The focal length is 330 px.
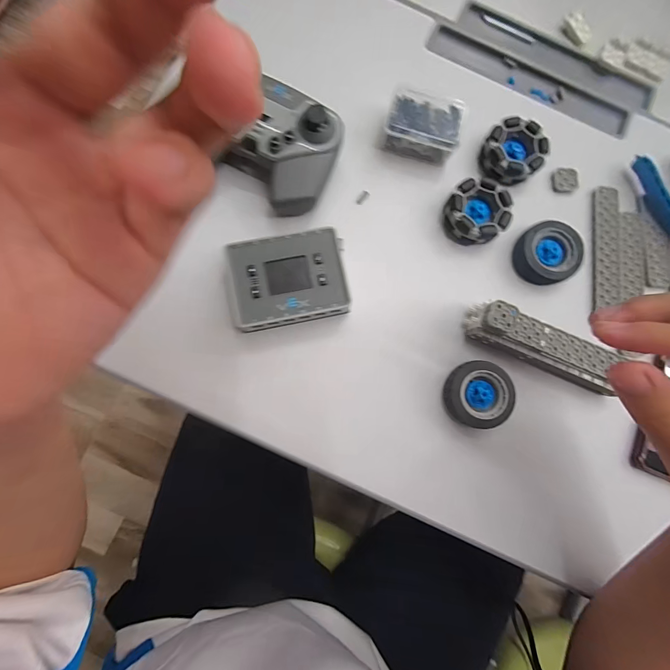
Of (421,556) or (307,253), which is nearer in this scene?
(307,253)

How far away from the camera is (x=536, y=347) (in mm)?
294

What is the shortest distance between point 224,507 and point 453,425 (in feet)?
1.210

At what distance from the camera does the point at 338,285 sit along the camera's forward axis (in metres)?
0.286

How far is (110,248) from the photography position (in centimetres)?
9.5

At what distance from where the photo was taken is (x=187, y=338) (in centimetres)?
29.6

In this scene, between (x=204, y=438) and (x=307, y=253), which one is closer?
(x=307, y=253)

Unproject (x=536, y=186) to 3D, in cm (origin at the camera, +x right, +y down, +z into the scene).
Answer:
(21.3, -15.7, 34.5)

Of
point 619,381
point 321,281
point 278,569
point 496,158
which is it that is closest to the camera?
point 619,381

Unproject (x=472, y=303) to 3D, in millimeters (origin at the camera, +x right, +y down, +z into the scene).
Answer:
(133, -31, 317)

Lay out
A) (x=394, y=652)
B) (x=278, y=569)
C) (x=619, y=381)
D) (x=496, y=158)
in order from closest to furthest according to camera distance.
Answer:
1. (x=619, y=381)
2. (x=496, y=158)
3. (x=394, y=652)
4. (x=278, y=569)

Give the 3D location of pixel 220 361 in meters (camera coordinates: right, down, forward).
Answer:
(-0.105, 0.025, 0.301)

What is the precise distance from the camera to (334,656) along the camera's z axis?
30.5 centimetres

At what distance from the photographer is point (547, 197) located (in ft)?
1.136

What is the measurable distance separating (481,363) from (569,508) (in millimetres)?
158

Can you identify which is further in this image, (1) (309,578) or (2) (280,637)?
(1) (309,578)

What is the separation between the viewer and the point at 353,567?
1.665 ft

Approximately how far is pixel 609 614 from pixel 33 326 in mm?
413

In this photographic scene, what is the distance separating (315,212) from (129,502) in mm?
910

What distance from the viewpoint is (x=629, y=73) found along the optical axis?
0.375 m

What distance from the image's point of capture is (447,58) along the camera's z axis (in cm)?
36.6

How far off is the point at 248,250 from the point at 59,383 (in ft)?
0.634

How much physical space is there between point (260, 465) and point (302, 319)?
32.8 centimetres
